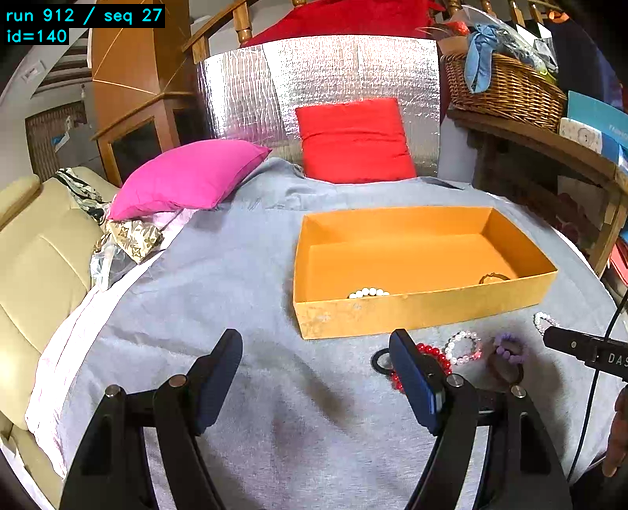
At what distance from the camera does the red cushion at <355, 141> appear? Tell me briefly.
About 75.8 cm.
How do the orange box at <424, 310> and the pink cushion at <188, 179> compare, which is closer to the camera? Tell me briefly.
Closer: the orange box
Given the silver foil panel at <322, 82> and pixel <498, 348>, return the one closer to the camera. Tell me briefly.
Should be pixel <498, 348>.
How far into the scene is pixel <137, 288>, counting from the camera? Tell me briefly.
Approximately 37.8 cm.
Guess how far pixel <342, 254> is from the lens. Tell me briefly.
Pixel <342, 254> sits about 39.0 cm away.
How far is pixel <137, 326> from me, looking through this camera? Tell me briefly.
Roughly 30.5 cm from the viewpoint.
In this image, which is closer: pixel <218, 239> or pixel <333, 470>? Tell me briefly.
The nearer one is pixel <333, 470>.
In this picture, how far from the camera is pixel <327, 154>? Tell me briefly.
Somewhere near 76.8 cm.
